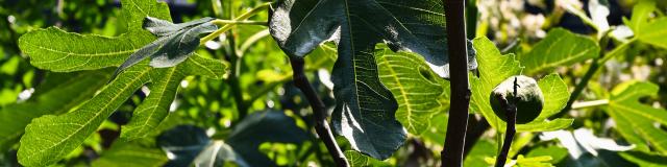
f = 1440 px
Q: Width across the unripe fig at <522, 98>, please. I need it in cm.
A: ~3.8 centimetres
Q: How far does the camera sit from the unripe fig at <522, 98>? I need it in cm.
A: ~100.0 centimetres
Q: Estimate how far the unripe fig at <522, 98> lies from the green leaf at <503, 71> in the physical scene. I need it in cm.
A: ~9.0 centimetres
